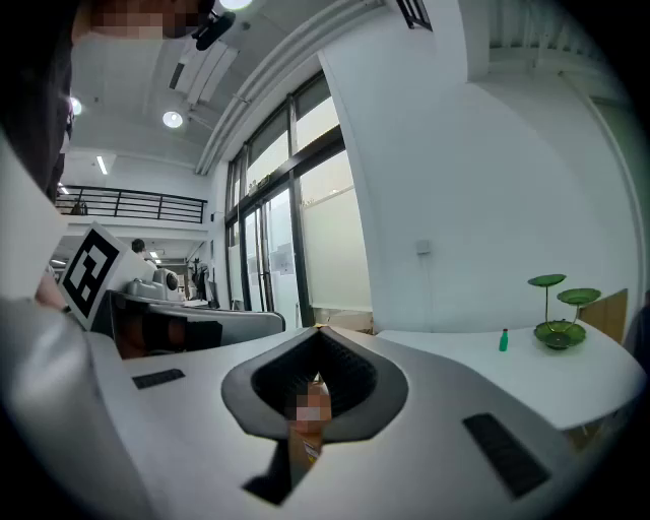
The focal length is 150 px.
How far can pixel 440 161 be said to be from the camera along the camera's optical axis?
2.464 ft

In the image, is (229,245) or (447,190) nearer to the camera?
(447,190)

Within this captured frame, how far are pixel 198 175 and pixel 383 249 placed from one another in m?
6.135

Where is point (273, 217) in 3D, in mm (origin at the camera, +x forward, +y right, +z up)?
(2356, -751, 565)

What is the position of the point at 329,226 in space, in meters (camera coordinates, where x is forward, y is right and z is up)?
(1.717, 0.097, 0.298)

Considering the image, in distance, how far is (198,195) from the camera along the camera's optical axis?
409.1cm

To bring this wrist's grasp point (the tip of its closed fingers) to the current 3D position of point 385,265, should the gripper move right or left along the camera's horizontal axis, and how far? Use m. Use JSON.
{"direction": "right", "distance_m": 0.445}

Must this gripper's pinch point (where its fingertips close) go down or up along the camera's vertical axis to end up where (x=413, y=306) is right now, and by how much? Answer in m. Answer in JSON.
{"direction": "down", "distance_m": 0.287}

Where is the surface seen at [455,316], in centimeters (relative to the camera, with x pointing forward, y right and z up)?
(70.9, 80.6, -37.8)

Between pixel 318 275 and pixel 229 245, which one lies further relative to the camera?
pixel 229 245

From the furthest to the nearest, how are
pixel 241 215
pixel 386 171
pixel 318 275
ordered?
pixel 241 215, pixel 318 275, pixel 386 171

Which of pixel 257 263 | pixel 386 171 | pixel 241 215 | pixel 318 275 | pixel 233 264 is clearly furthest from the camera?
pixel 233 264

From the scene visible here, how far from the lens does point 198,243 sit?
438.1cm

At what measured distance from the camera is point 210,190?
13.615 feet

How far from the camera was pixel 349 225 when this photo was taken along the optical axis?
5.096 ft

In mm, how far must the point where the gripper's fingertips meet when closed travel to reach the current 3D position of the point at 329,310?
1725

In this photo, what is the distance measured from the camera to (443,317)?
754 mm

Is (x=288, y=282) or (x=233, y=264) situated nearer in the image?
(x=288, y=282)

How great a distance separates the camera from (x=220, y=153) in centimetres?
358.6

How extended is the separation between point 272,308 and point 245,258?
1.272m

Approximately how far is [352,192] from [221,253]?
3.622 m

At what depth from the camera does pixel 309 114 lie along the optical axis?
200.8 centimetres

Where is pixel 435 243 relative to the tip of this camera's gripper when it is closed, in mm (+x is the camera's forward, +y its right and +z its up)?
(698, 698, 114)

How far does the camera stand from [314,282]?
1860mm

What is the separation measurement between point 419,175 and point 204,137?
581.9 cm

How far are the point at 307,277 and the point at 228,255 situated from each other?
9.434 ft

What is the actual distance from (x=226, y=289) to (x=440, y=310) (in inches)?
166.12
